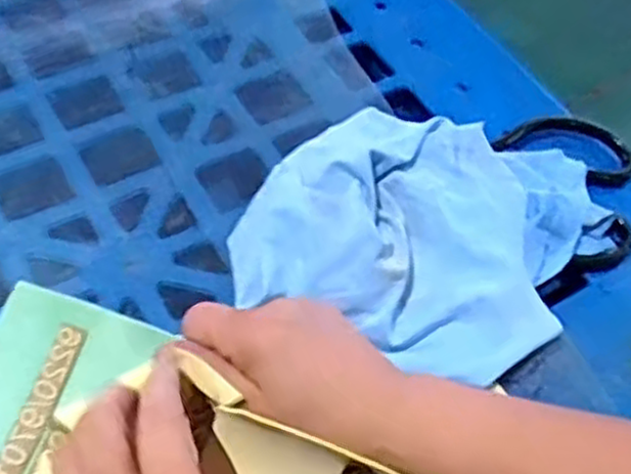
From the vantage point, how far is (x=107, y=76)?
1.773 ft

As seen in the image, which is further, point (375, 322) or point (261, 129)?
point (261, 129)

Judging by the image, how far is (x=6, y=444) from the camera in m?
0.379

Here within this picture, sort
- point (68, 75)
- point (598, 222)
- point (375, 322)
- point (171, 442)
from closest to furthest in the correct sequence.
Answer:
point (171, 442), point (375, 322), point (598, 222), point (68, 75)

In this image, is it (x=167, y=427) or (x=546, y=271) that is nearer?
(x=167, y=427)

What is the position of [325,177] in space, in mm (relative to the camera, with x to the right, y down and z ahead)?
(6, -34, 450)

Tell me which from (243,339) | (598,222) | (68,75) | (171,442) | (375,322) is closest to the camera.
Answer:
(171,442)

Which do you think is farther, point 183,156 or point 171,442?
point 183,156

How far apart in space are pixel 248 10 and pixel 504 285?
0.289 meters

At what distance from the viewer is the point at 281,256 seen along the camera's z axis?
0.426m

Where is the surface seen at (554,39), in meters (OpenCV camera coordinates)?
(0.329, -0.272, 1.073)

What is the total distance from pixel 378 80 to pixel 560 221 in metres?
0.180

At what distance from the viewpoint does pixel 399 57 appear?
0.586 m

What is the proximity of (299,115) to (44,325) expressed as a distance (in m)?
0.227

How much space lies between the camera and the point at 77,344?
0.392 metres

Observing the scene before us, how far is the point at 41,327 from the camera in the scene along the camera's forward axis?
1.315ft

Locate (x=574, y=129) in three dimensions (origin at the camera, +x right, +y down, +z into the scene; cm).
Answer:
(17.8, -7.4, 53.6)

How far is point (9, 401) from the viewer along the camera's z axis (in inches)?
15.31

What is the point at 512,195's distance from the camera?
466 mm

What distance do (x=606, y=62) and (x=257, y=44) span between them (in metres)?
0.619

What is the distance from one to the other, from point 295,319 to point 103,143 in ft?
0.731

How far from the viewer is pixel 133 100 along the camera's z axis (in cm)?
53.3

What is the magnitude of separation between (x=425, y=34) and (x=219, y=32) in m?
0.158
